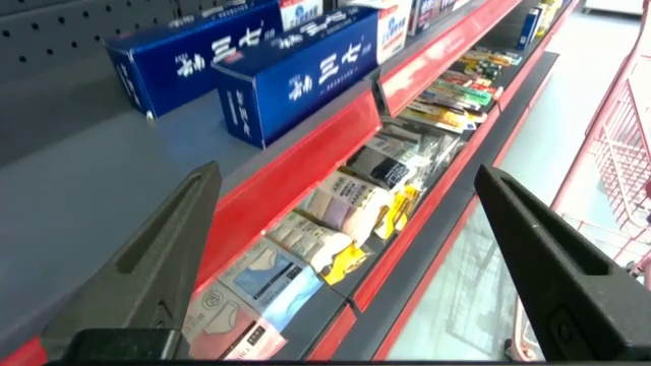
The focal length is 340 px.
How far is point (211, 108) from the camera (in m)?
0.294
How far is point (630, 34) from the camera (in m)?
2.662
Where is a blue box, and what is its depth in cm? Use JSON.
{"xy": [283, 76], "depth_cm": 23.2}
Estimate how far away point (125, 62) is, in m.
0.260
